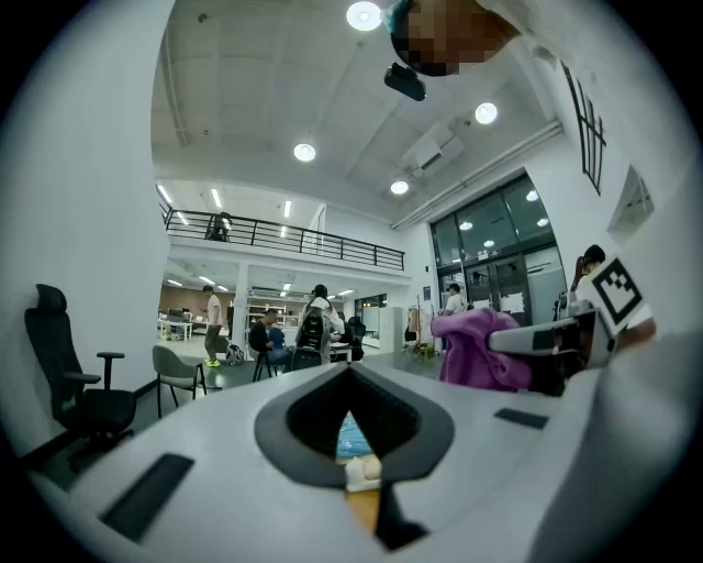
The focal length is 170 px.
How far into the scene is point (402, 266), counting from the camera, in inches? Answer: 223.9 inches.
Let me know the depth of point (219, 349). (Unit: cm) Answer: 309.7 centimeters.
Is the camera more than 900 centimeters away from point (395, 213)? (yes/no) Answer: No.
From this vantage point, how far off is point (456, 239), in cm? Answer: 439.1 centimeters.
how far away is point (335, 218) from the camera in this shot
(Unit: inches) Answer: 207.2 inches.
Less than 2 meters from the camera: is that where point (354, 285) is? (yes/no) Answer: No.
